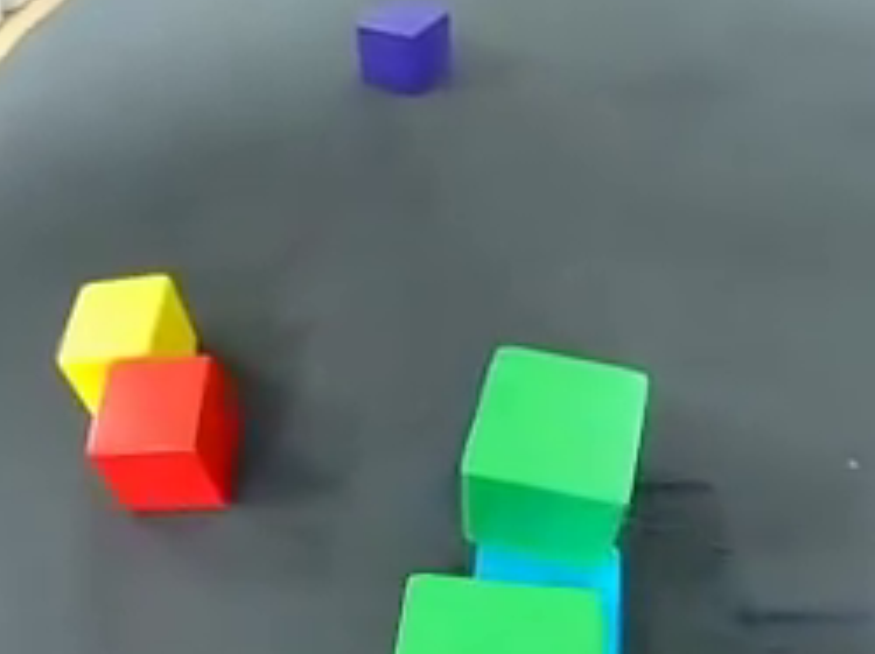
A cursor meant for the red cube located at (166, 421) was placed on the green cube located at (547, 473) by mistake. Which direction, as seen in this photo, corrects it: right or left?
left
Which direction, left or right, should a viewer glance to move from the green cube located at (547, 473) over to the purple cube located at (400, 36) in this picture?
left
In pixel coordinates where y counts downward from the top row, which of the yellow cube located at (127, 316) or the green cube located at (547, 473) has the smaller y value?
the yellow cube
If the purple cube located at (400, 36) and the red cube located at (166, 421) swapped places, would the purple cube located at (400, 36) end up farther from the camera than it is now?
no
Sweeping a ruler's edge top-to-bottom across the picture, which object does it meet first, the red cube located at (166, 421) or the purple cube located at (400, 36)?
the purple cube
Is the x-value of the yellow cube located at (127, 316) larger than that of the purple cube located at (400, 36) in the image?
no
